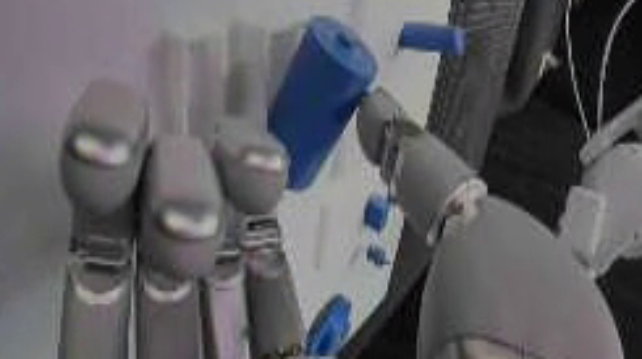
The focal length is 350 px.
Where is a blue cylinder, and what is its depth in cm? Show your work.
Location: (331, 69)
Edges: (281, 88), (347, 121)
Size in pixels = √((347 − 281)² + (121 − 88)²) = 74 px
Actual size ≈ 3.3 cm
Depth = focal length × actual size / size in pixels = 350 × 3.3 / 74 = 15.6 cm
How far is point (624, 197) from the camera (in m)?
0.243
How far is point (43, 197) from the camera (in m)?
0.104
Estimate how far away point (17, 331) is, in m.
0.105
